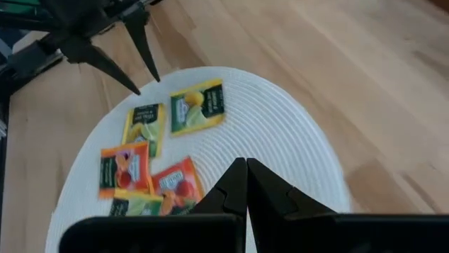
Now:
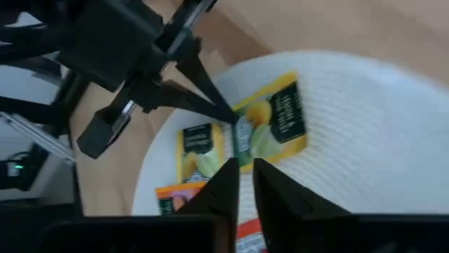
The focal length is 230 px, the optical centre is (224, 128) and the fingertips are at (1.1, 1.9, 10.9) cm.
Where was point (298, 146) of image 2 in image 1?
[218, 120]
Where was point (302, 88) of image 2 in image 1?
[225, 88]
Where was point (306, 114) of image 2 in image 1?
[226, 102]
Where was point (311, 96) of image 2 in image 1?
[230, 93]
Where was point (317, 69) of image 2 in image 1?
[235, 79]
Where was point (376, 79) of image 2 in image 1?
[265, 88]
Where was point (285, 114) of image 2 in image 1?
[212, 101]
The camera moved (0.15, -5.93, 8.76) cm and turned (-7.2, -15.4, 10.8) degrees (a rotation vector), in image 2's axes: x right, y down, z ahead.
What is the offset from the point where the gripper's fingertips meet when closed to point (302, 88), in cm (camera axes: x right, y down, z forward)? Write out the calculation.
In image 1: (225, 88)
Lens distortion: small
Corrected for the turn = (225, 88) rotated by (7.2, 15.4, -10.8) degrees = (278, 50)
Parallax in y = 50 - 88 = -38 px
Pixels from centre = 50 - 128 = -78 px
Depth = (focal length × move down - pixels from centre × move ahead) / parallax = (230 × (-5.93) - (-78) × 8.76) / (-38) = (-1363.9 - (-683.28)) / (-38) = -680.62 / (-38) = 17.9 cm
Right of the camera = (x - centre x) × depth / focal length = (302 - 224) × 17.9 / 230 = 6.1 cm
Down from the camera = (y - centre y) × depth / focal length = (88 - 128) × 17.9 / 230 = -3.1 cm
From the fingertips = (right, down, depth) - fingertips = (6.1, -3.1, 17.9) - (1.1, 1.9, 10.9) = (5.0, -5.0, 7.0) cm
Between the fingers? no
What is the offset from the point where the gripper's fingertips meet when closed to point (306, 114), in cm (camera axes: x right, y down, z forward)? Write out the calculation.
In image 1: (226, 102)
Lens distortion: small
Corrected for the turn = (226, 102) rotated by (7.2, 15.4, -10.8) degrees = (282, 65)
Parallax in y = 65 - 114 = -49 px
Pixels from centre = 65 - 128 = -63 px
Depth = (focal length × move down - pixels from centre × move ahead) / parallax = (230 × (-5.93) - (-63) × 8.76) / (-49) = (-1363.9 - (-551.88)) / (-49) = -812.02 / (-49) = 16.6 cm
Right of the camera = (x - centre x) × depth / focal length = (306 - 224) × 16.6 / 230 = 5.9 cm
Down from the camera = (y - centre y) × depth / focal length = (114 - 128) × 16.6 / 230 = -1.0 cm
From the fingertips = (right, down, depth) - fingertips = (5.9, -1.0, 16.6) - (1.1, 1.9, 10.9) = (4.8, -2.9, 5.7) cm
Between the fingers? no
